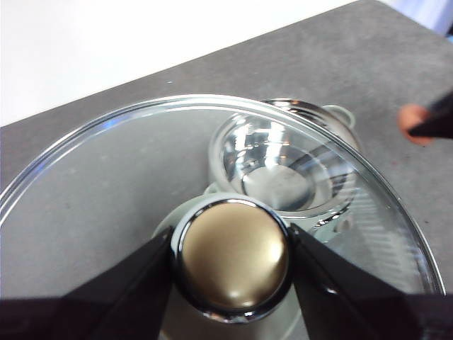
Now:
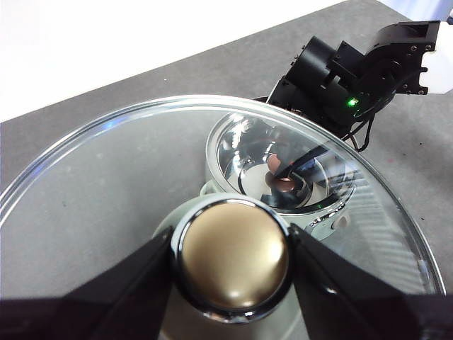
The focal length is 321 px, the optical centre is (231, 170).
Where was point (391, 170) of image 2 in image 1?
[395, 173]
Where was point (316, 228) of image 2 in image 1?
[319, 231]
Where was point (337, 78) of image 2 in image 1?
moved
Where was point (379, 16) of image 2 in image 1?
[384, 18]
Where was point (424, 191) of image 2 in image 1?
[428, 194]
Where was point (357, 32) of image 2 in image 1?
[362, 34]
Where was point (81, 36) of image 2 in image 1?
[87, 39]
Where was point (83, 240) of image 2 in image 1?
[87, 240]
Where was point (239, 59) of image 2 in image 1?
[243, 61]
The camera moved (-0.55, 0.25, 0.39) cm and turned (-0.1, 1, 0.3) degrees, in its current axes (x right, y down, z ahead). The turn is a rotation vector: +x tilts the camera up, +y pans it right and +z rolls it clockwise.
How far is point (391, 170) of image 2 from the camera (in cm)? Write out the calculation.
Match in image 1: (395, 173)
Lens distortion: small
With the camera's turn undone = (395, 173) rotated by (0.1, -1, -0.3) degrees = (388, 172)
Shift in x = 388 - 391 = -3 px, too small to triangulate
Depth by eye ≈ 64.4 cm
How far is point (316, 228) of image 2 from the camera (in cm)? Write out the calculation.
Match in image 1: (319, 231)
Lens distortion: small
With the camera's turn undone = (319, 231) rotated by (0.1, -1, -0.3) degrees = (313, 230)
Shift in x = 313 - 316 = -3 px, too small to triangulate
Depth by eye ≈ 38.1 cm
